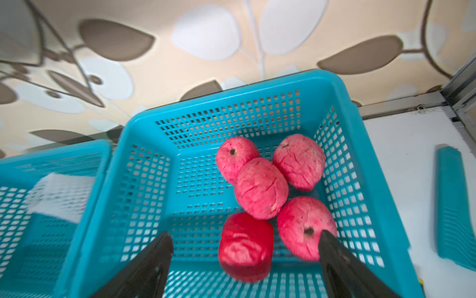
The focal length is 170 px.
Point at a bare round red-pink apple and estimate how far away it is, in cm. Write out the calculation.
Position in the image: (305, 217)
Endpoints: (289, 250), (322, 202)
Apparent size = √((322 − 289)² + (250 − 202)²) = 58 px
True size ≈ 6.5 cm
Depth = focal length × true size ÷ apparent size = 170 × 6.5 ÷ 58 = 19.1 cm
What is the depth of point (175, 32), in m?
0.194
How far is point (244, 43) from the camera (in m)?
0.209
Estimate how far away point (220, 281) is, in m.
0.215
